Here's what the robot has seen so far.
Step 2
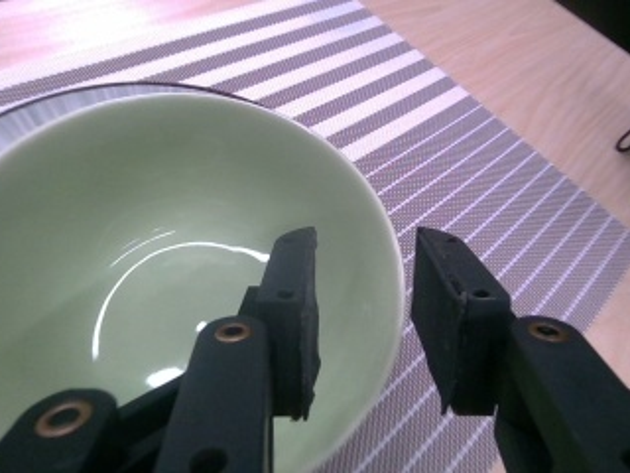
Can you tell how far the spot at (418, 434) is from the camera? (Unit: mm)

176 millimetres

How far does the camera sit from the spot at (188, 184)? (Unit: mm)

167 millimetres

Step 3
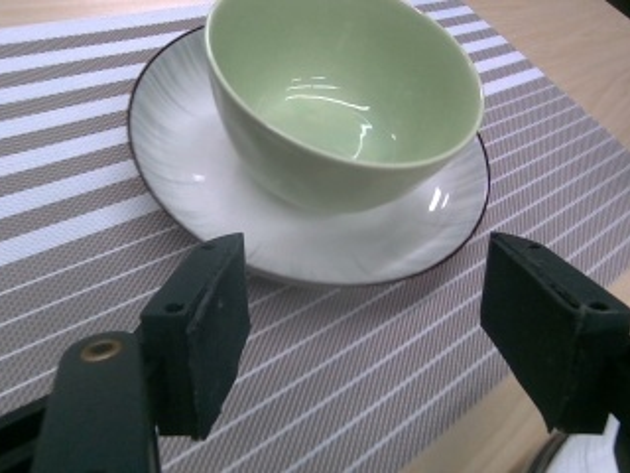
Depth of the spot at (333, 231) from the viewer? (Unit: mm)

219 millimetres

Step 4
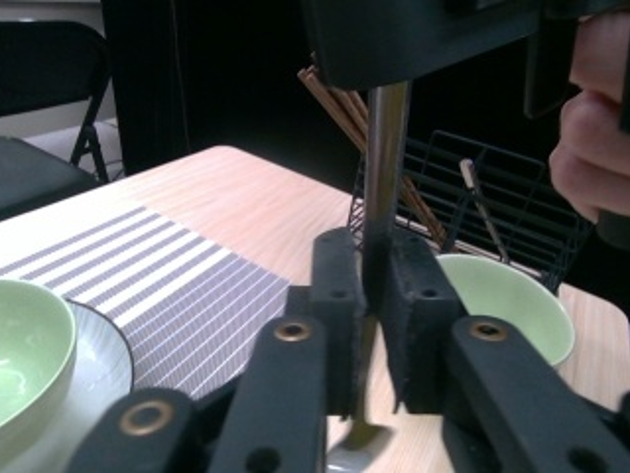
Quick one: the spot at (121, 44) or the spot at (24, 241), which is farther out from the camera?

The spot at (121, 44)

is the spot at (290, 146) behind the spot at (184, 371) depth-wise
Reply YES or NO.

YES

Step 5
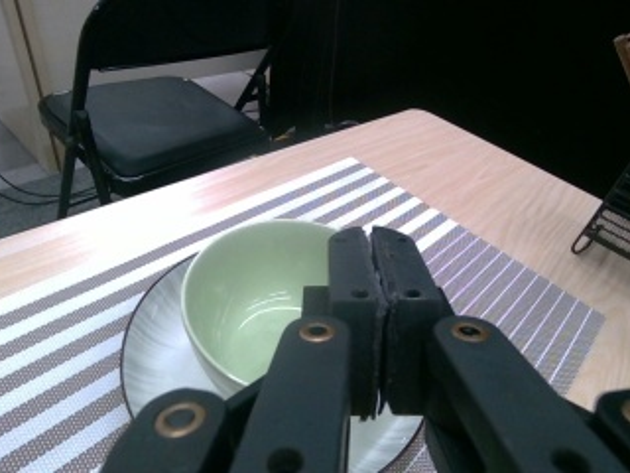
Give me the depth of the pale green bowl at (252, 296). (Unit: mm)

279 millimetres

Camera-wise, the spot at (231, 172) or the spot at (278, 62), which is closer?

The spot at (231, 172)

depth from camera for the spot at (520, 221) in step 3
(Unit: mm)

255 millimetres

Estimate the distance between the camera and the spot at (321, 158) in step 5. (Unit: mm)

486 millimetres

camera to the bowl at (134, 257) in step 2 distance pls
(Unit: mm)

171 millimetres

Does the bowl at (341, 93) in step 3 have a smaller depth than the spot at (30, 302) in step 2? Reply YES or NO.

NO

